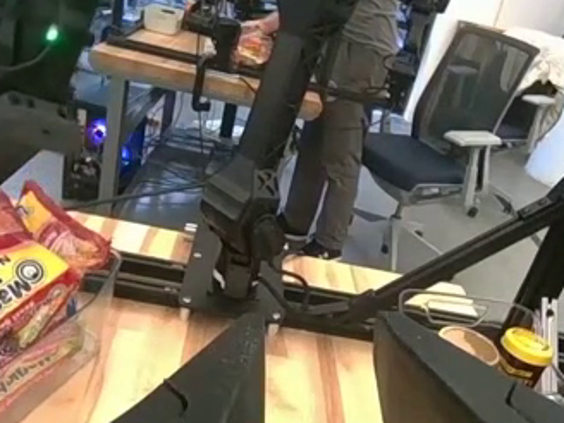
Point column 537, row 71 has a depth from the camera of 319.8cm.
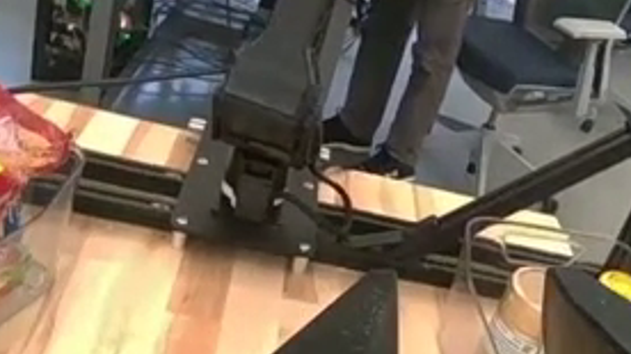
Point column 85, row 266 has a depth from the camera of 61.0cm.
